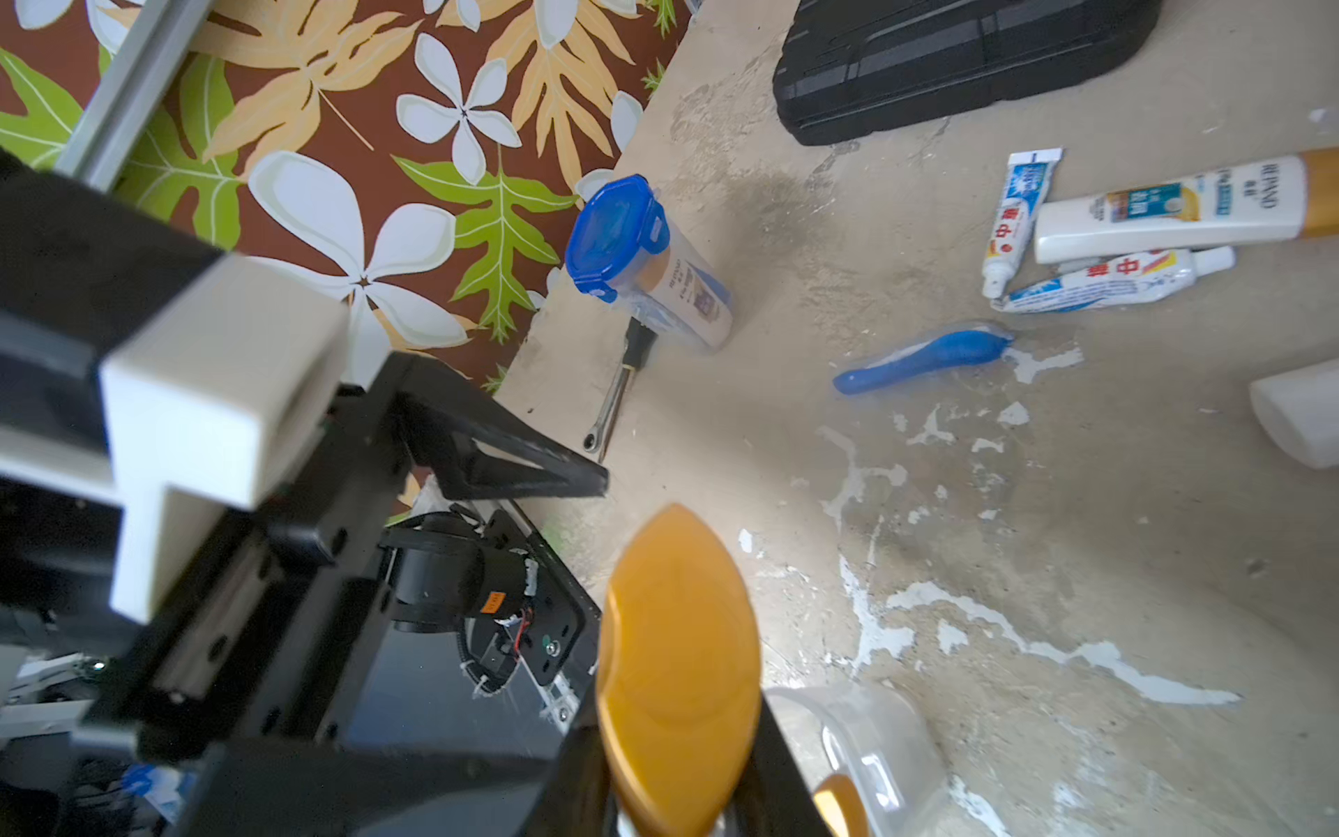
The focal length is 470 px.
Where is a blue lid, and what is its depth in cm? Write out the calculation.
Pixel: (621, 222)
Opposite edges: (571, 277), (654, 197)
Apparent size = sqrt((654 - 571)^2 + (277 - 197)^2) = 115 px
Physical size: about 8.2 cm
Distance from the camera = focal length * physical size / apparent size = 470 * 8.2 / 115 = 33.5 cm
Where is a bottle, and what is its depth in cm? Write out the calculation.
Pixel: (1164, 216)
Opposite edges: (1184, 178), (1192, 247)
Apparent size = sqrt((1192 - 1184)^2 + (247 - 178)^2) = 69 px
Physical size: about 3.4 cm
Distance from the camera = focal length * physical size / apparent size = 470 * 3.4 / 69 = 23.2 cm
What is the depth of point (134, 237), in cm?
7.5
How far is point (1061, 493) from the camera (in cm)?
25.9
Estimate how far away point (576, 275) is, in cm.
35.9
